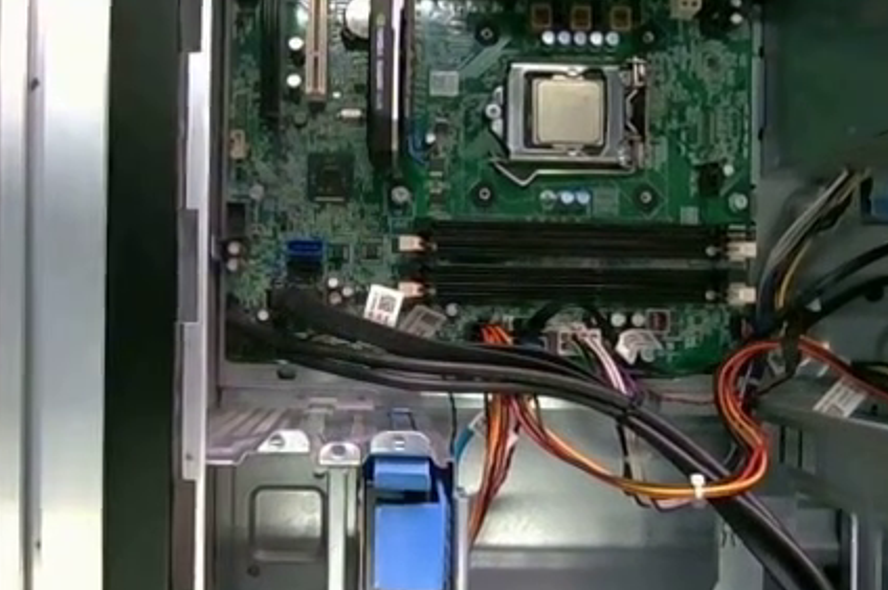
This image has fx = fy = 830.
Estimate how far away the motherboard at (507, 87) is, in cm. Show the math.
Actual size ≈ 24.5 cm
Edges: (226, 77), (753, 97)
Size in the image = sqrt((753 - 226)^2 + (97 - 77)^2) = 527 px
Distance from the camera = focal length * actual size / size in the image = 830 * 24.5 / 527 = 38.6 cm
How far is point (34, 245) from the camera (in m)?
0.401
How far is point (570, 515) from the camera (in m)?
0.399
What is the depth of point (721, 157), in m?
0.383
